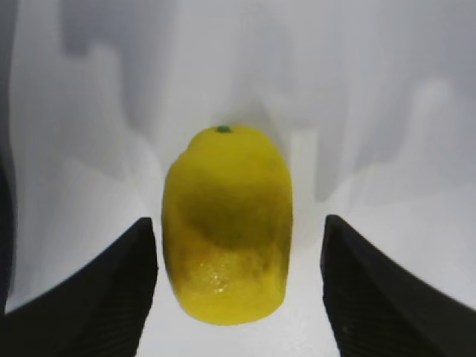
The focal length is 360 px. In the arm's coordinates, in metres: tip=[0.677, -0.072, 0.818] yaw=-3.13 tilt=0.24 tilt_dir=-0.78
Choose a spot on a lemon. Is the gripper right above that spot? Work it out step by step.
Lemon: pixel (227, 227)
Where the gripper would land: (236, 241)
Error right in the image: about -0.002 m
Error up in the image: about 0.008 m
Image right, in the arm's axes = (cos(yaw), sin(yaw)) = (cos(-3.13), sin(-3.13)) = (-1.000, -0.012)
Image up, in the arm's axes = (-sin(yaw), cos(yaw)) = (0.012, -1.000)
Move = error right * image right + error up * image up = -0.002 * (-1.000, -0.012) + 0.008 * (0.012, -1.000) = (0.002, -0.008) m
Goal = tip + move = (0.677, -0.072) + (0.002, -0.008) = (0.679, -0.080) m
Length of the move = sqrt(0.002^2 + (-0.008)^2) = 0.008 m
Lined up (within 0.02 m)? 0.008 < 0.02, so yes
